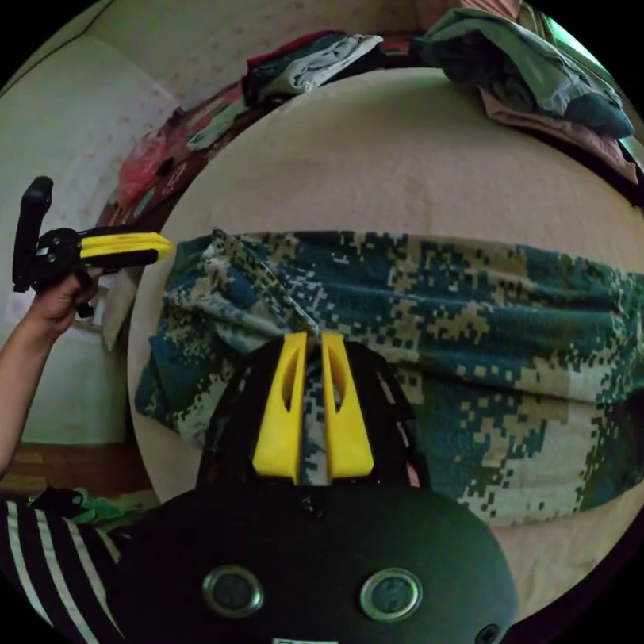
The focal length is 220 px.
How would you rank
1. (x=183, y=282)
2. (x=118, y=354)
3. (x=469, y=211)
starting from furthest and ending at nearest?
(x=118, y=354) → (x=183, y=282) → (x=469, y=211)

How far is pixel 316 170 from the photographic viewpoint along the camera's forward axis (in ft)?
0.943

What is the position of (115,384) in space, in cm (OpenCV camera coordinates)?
(-173.8, 49.2, 131.0)

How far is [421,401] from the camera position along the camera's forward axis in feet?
0.548

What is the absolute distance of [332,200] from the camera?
0.260m

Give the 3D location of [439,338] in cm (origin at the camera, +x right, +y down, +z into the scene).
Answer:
(9.7, 1.2, 16.8)

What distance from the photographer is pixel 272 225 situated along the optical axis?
286 millimetres

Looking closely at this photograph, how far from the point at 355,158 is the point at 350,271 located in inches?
7.45

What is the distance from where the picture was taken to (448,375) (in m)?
0.161

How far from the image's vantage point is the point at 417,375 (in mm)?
173

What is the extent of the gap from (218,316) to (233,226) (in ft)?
0.534

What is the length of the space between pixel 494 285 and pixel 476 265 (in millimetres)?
26

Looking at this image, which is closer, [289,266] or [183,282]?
[289,266]

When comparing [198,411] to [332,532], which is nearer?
[332,532]

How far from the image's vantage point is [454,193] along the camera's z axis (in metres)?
0.205

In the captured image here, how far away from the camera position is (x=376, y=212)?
9.23 inches

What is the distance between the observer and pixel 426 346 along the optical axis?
0.172 meters

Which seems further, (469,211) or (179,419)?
(179,419)

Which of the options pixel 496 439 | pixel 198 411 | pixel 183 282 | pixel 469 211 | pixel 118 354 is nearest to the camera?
pixel 496 439

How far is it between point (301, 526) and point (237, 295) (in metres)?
0.249

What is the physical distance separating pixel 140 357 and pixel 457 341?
494 millimetres

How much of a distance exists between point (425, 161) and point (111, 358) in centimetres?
217.5

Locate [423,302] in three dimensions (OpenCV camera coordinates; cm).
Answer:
(8.4, -1.7, 17.4)
